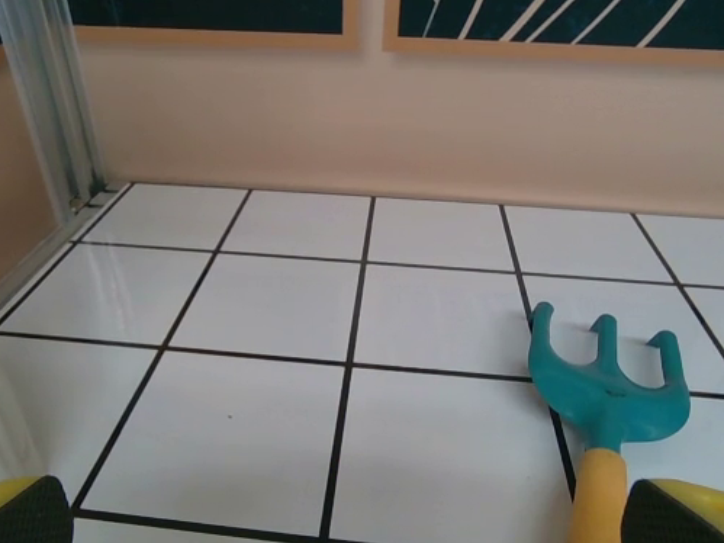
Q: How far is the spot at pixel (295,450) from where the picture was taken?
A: 9.7 in.
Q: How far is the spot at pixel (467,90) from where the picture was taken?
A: 17.7 in.
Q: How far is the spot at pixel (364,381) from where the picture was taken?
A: 11.2 in.
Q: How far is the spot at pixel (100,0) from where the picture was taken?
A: 17.3 in.
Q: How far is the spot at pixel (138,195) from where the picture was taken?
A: 17.8 in.
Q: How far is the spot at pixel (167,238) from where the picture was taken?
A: 15.6 in.
